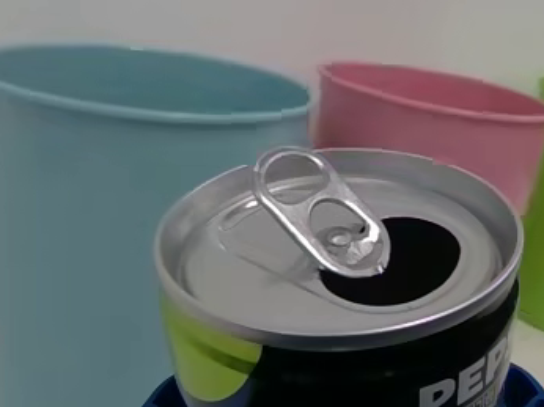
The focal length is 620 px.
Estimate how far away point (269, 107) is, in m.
0.370
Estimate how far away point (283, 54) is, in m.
0.471
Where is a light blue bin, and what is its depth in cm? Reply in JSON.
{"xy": [74, 173], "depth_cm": 24.9}
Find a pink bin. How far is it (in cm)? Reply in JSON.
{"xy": [505, 139], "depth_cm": 36.9}
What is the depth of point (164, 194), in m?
0.256
